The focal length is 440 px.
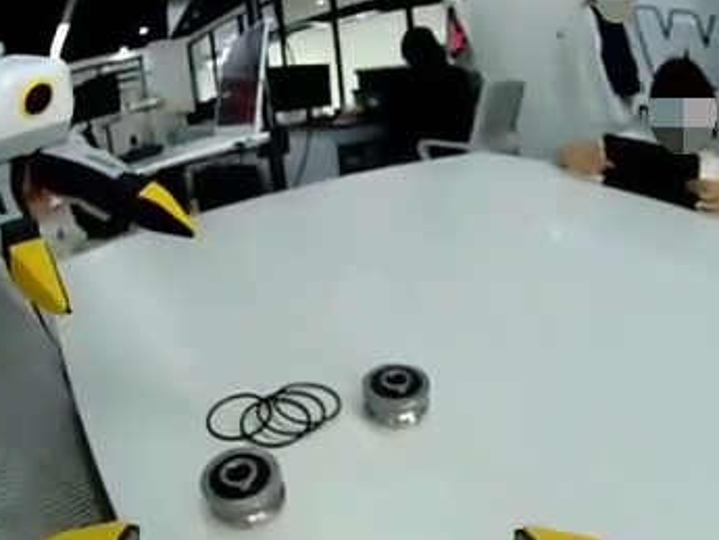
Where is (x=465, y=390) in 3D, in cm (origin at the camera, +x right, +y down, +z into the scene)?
(6.8, 7.6, 26.8)

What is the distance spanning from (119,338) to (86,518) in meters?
0.196

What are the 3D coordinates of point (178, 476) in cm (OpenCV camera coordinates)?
(-10.0, 11.4, 21.1)

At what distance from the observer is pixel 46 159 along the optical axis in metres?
0.246

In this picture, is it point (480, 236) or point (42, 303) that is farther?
point (480, 236)

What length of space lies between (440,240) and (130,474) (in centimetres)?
39.9

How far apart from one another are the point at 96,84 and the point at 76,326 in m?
2.720

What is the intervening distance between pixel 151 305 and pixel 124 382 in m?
0.128

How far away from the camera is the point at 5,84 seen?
0.617 feet

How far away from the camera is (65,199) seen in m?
0.261

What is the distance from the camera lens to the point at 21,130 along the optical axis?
0.213 metres

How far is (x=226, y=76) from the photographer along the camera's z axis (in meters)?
0.922

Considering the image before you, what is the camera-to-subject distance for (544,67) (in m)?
1.763

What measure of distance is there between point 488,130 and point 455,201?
1189 mm

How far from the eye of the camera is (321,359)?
30.9cm

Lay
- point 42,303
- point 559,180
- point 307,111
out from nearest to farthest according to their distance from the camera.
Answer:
point 42,303 → point 559,180 → point 307,111

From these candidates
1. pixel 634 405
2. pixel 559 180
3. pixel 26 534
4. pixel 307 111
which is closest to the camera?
pixel 26 534

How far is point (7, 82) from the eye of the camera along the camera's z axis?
188mm

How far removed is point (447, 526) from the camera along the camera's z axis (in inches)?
7.05

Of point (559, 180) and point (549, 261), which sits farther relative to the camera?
point (559, 180)

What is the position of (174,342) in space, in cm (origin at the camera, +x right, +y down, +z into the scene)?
(-15.3, 5.9, 33.9)

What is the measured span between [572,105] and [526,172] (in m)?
1.220

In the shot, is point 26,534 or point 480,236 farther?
point 480,236
